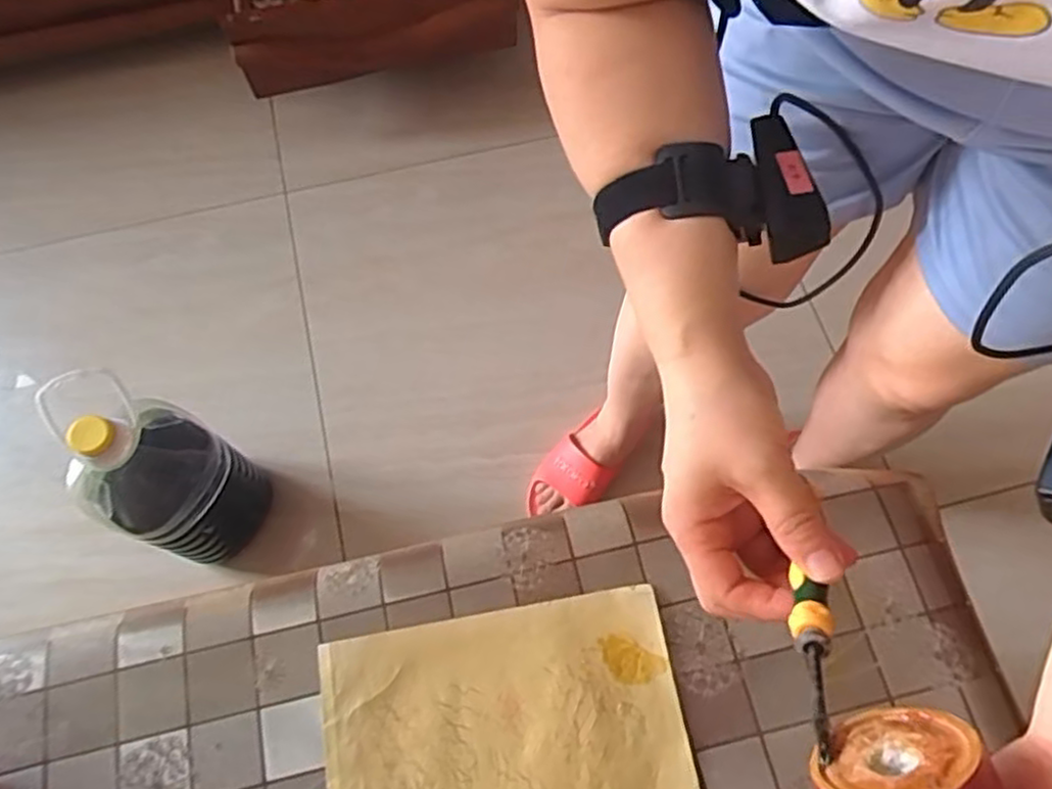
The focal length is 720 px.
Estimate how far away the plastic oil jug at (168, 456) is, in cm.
86.5
